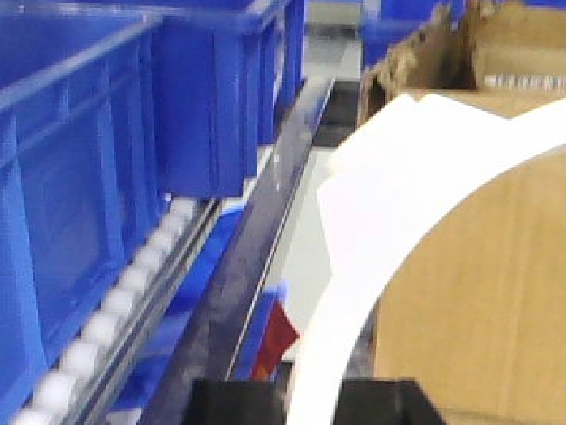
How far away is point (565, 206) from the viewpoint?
34.3 centimetres

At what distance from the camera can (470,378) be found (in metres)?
0.382

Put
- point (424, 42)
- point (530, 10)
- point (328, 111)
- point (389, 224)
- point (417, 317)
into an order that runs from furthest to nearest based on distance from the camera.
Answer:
point (328, 111) > point (530, 10) > point (424, 42) > point (417, 317) > point (389, 224)

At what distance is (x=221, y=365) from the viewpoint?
17.51 inches

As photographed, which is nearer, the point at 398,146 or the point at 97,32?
the point at 398,146

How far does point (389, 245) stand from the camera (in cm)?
10.5

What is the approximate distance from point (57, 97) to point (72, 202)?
7.3 centimetres

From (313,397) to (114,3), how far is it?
1.077 metres

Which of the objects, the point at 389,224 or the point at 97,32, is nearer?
the point at 389,224

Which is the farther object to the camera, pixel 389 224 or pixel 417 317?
pixel 417 317

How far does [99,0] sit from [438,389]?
877 mm

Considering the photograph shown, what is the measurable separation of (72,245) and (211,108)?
9.06 inches

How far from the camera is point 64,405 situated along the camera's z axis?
45.1cm

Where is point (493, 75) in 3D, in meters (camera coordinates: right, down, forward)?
(0.165, -0.107, 0.616)

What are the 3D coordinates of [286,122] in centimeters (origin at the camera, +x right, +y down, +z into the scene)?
(0.4, -10.3, 90.7)

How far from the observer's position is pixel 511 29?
1.972 ft

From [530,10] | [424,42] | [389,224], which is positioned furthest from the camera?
[530,10]

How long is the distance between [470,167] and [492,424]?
1.064ft

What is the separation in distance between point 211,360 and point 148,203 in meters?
0.233

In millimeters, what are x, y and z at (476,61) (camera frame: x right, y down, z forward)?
(148, -116, 603)

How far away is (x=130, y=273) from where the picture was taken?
0.590m

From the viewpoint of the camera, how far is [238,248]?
587mm

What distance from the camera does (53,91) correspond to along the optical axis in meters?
0.448
